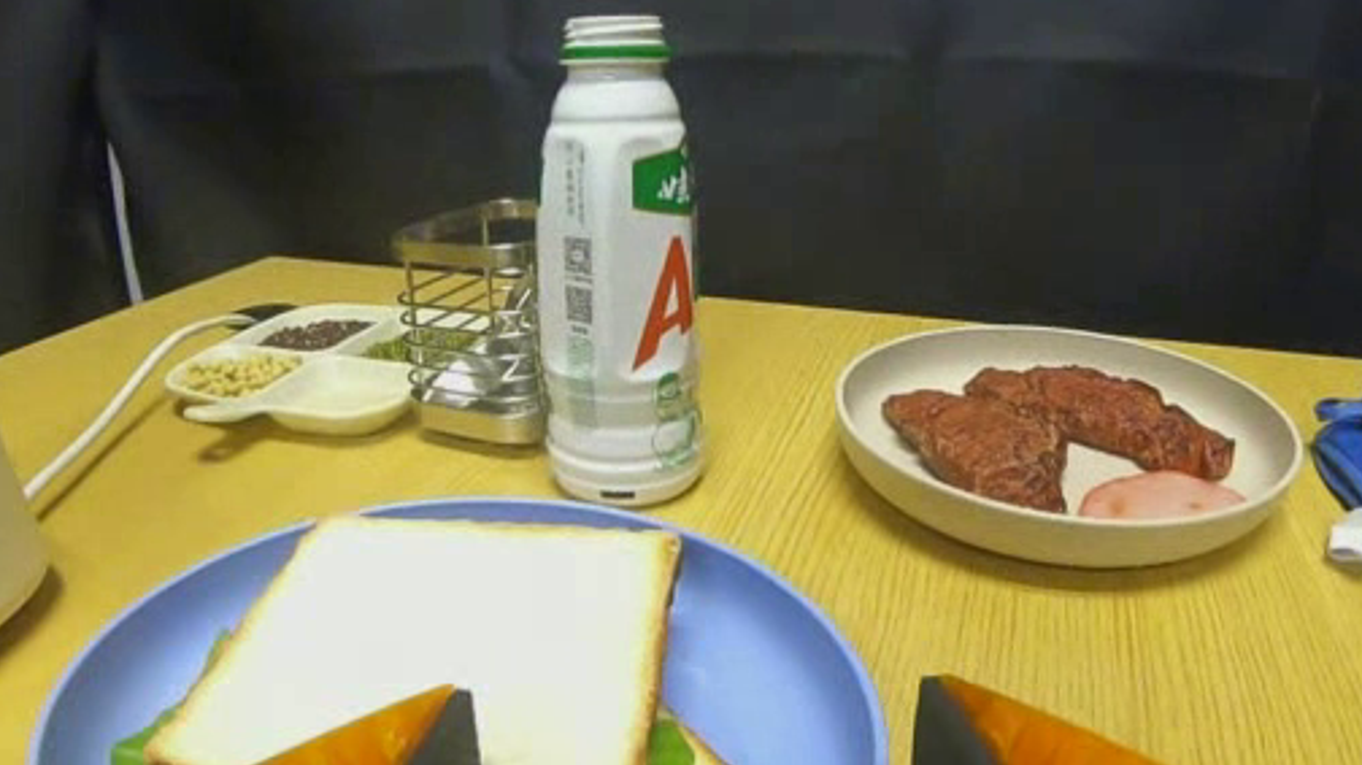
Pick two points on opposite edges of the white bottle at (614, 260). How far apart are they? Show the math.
Real size ≈ 5.5 cm
Edge pixels: (538, 262), (692, 258)
Apparent size = √((692 − 538)² + (262 − 258)²) = 154 px
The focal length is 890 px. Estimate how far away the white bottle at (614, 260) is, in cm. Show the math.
Depth = focal length × real size / apparent size = 890 × 5.5 / 154 = 31.8 cm
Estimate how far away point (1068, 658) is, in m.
0.243
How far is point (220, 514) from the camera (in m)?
0.326
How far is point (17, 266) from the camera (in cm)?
78.0
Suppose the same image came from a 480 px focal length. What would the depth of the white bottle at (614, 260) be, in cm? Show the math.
Depth = focal length × real size / apparent size = 480 × 5.5 / 154 = 17.1 cm
